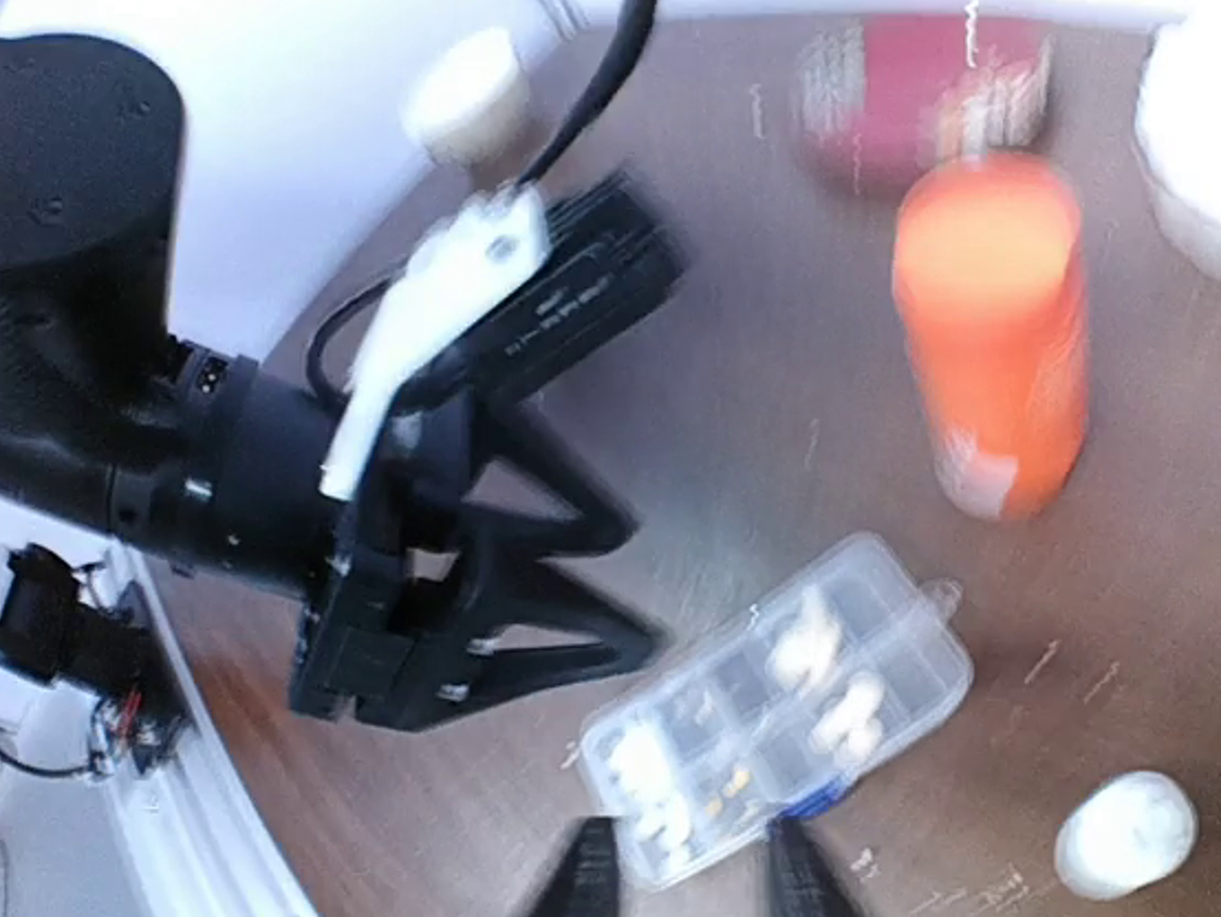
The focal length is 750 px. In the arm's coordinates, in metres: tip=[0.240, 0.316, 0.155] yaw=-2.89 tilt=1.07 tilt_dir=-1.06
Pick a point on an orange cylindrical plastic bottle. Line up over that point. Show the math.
Orange cylindrical plastic bottle: at (990, 283)
Where the gripper would land: (898, 861)
Offset right in the picture ≈ 0.064 m
Offset up in the picture ≈ 0.129 m
Picture right, in the arm's axes = (cos(yaw), sin(yaw)) = (cos(-2.89), sin(-2.89)) = (-0.969, -0.249)
Picture up, in the arm's axes = (-sin(yaw), cos(yaw)) = (0.249, -0.969)
Move = offset right × picture right + offset up × picture up = 0.064 × (-0.969, -0.249) + 0.129 × (0.249, -0.969) = (-0.030, -0.141) m
Target = tip + move = (0.240, 0.316) + (-0.030, -0.141) = (0.210, 0.175) m
Distance to move = √((-0.030)² + (-0.141)²) = 0.144 m
Lined up to begin with (within 0.02 m)? 0.144 ≥ 0.02, so no
